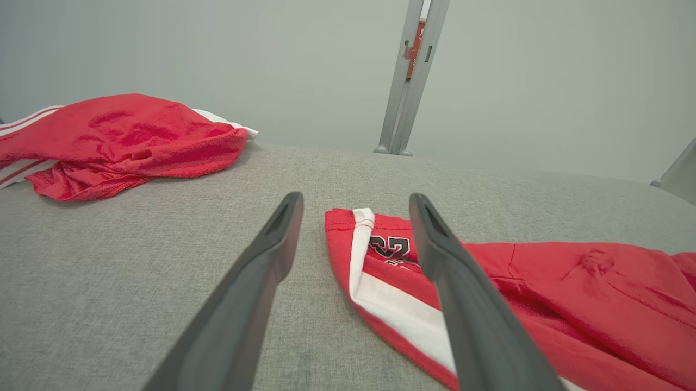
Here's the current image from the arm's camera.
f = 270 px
<question>How far is point (434, 245) from me, looking through this camera, in centimeters? Just the number.</question>
<answer>8.0</answer>
<question>I want to know how far point (61, 251) is from the camera. I need it in centimeters. Just the number.</question>
<answer>19.4</answer>
<question>Give me the range from the camera to point (290, 155). I need it in centimeters. Just the number.</question>
<answer>36.5</answer>
<question>Between point (563, 190) and point (205, 63), which is nearer the lens?</question>
<answer>point (563, 190)</answer>
